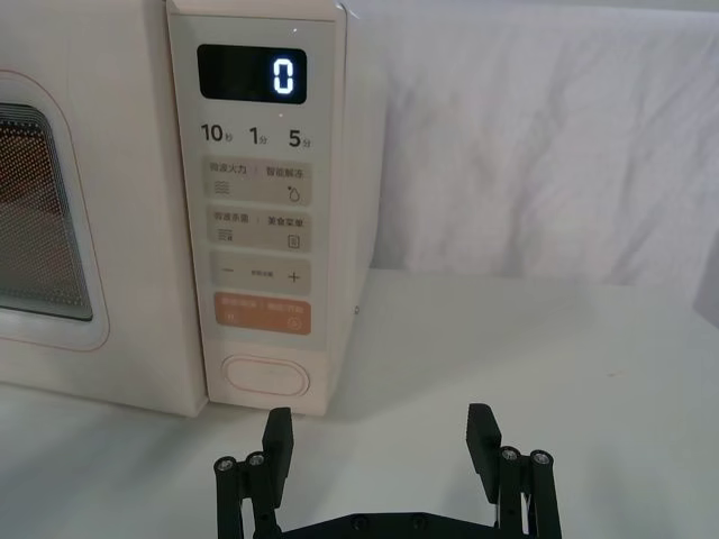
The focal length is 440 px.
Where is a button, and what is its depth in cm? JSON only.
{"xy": [248, 373], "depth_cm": 28.2}
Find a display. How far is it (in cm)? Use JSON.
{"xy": [236, 73], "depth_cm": 20.8}
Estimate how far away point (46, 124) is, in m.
0.230
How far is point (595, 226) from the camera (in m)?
0.576
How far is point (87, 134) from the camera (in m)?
0.230
